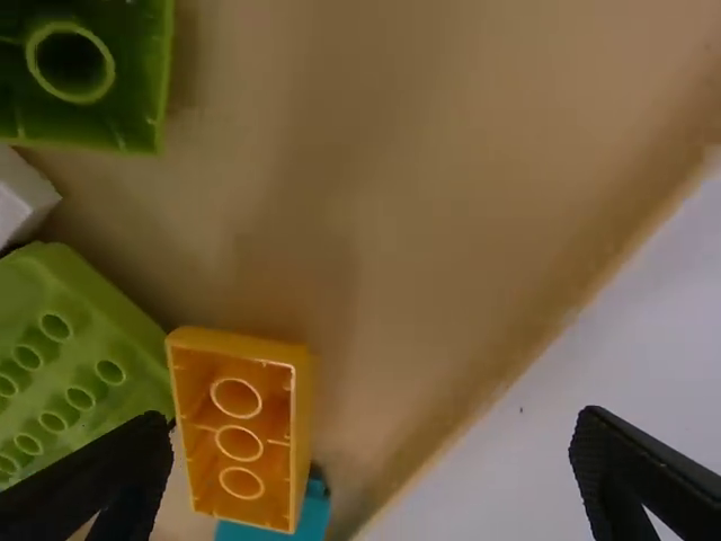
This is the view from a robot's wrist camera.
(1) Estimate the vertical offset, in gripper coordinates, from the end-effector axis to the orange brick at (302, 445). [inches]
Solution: For the arm to point straight at the orange brick at (302, 445), its up/down shift in the gripper's own frame is 0.9 inches down.
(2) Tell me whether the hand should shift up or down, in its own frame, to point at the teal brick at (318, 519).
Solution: For pointing at the teal brick at (318, 519), the required vertical shift in the gripper's frame is down.
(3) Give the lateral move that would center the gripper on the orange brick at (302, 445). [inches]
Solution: Centering the tool tip on the orange brick at (302, 445) calls for a sideways translation of 0.7 inches left.
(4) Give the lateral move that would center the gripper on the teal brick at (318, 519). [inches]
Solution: Centering the tool tip on the teal brick at (318, 519) calls for a sideways translation of 0.7 inches left.
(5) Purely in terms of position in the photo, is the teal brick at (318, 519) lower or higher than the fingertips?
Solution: The teal brick at (318, 519) is lower in the photo.
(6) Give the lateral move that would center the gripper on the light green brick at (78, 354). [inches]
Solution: Centering the tool tip on the light green brick at (78, 354) calls for a sideways translation of 3.0 inches left.
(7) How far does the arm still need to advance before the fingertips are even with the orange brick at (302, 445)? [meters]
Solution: To be level with the orange brick at (302, 445), the gripper must still advance 0.017 meters.
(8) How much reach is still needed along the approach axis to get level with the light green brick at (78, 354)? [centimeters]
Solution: Depth-wise, along the approach, the light green brick at (78, 354) lies in front of the fingers by 2.2 centimeters.
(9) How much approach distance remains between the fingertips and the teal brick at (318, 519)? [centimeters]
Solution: For the fingertips to be even with the teal brick at (318, 519), the arm must advance 2.0 centimeters.
